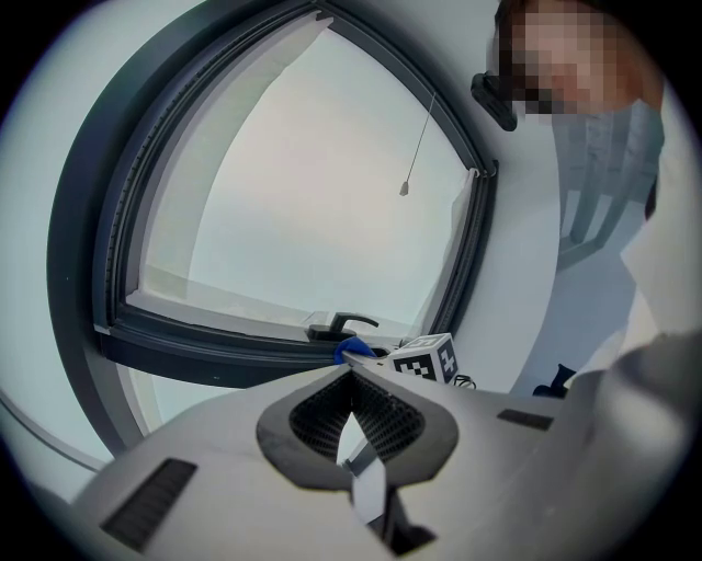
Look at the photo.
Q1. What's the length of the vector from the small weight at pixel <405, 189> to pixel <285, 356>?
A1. 14.9 in

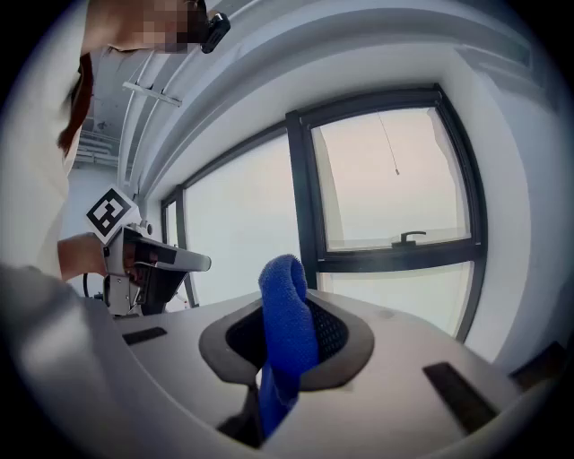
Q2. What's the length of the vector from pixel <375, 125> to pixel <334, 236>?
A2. 25.9 in

